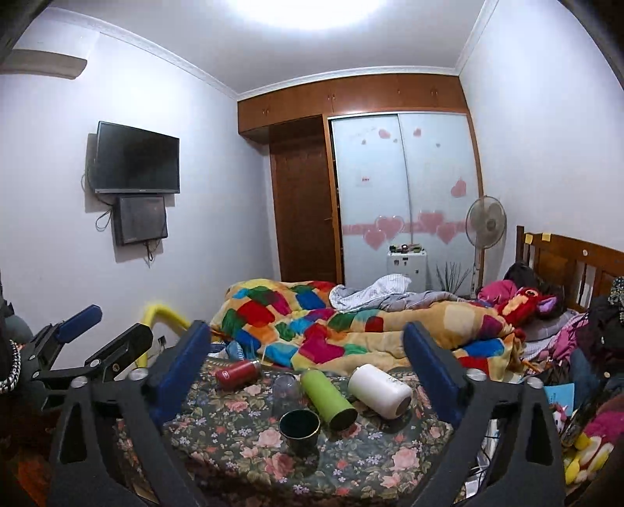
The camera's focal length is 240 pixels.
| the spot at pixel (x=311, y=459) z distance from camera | 0.33 metres. |
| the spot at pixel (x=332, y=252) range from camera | 3.02 metres. |
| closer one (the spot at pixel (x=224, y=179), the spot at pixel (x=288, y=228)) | The spot at pixel (x=224, y=179). |
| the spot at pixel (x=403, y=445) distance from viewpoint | 0.32 metres. |
